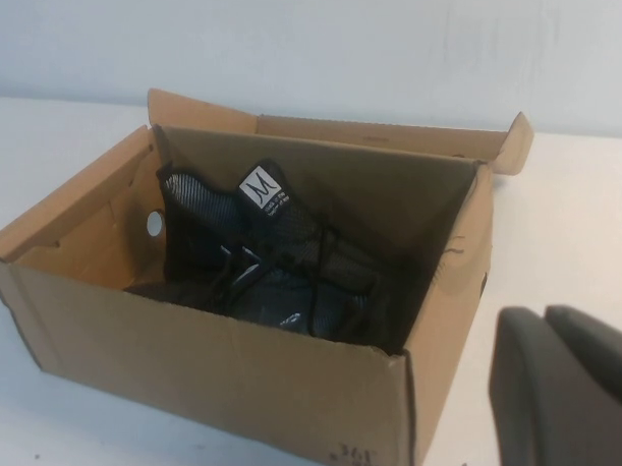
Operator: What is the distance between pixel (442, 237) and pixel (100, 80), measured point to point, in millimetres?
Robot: Approximately 648 mm.
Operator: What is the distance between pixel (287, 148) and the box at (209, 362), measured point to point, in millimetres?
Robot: Approximately 216 mm.
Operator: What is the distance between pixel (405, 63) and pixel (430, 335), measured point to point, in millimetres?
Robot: Approximately 490 mm.
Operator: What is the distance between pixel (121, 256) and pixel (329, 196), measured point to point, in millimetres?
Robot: Approximately 204 mm.
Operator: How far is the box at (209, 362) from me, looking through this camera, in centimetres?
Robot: Around 40 cm.
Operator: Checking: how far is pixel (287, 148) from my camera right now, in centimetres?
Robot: 54 cm.
